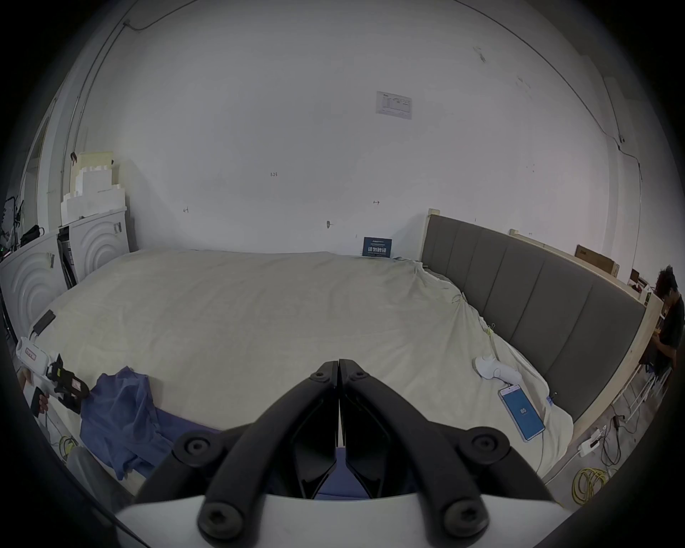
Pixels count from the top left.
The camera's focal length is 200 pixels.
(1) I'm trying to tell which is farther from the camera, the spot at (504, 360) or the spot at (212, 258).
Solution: The spot at (212, 258)
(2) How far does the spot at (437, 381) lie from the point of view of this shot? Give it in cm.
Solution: 37.4 centimetres
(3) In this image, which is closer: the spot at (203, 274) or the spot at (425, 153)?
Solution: The spot at (203, 274)
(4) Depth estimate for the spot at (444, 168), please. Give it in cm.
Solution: 106.8 centimetres
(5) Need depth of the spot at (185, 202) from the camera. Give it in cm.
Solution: 103.1 centimetres
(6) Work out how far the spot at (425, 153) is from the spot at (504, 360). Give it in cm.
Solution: 116.2 centimetres
